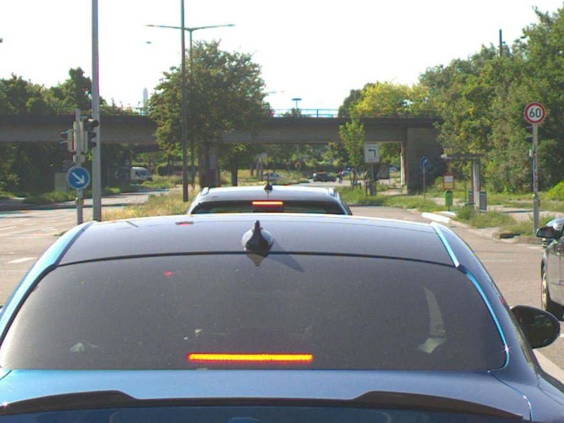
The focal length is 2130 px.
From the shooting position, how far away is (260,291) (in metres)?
5.11

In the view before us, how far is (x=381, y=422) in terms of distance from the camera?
15.0 ft

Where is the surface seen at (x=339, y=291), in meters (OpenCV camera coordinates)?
(0.14, 0.19, 5.16)

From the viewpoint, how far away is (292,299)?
5.17 metres

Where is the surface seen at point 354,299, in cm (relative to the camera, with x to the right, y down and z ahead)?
(18, 21, 519)

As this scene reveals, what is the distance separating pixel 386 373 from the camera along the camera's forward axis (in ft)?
15.1

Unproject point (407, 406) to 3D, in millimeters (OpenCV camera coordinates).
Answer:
(283, 434, 4755)

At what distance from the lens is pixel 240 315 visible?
15.4ft

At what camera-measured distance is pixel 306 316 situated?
4730mm

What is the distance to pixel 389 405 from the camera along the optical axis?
471 centimetres

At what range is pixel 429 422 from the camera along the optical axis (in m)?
4.61

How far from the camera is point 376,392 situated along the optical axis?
486 centimetres
